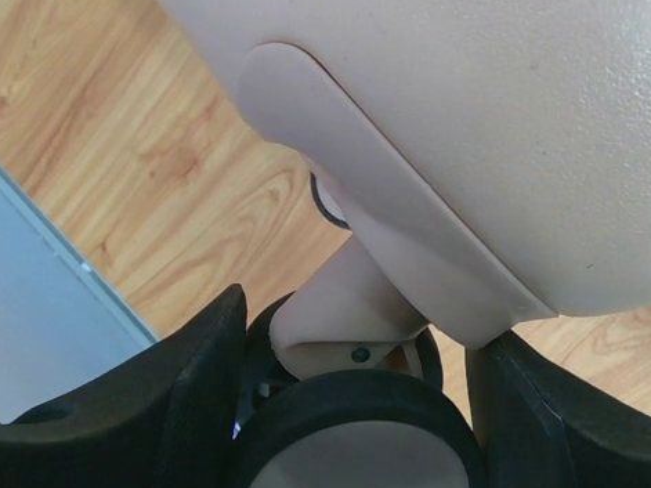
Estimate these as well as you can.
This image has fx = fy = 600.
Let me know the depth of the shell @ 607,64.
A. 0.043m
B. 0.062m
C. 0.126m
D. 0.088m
D
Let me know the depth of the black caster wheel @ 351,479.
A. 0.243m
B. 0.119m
B
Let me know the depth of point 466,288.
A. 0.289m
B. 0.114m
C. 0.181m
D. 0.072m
B
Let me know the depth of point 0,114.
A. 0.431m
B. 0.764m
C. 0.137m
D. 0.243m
A
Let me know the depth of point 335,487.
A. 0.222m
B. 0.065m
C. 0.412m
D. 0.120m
D
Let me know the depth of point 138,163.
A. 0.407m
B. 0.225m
A
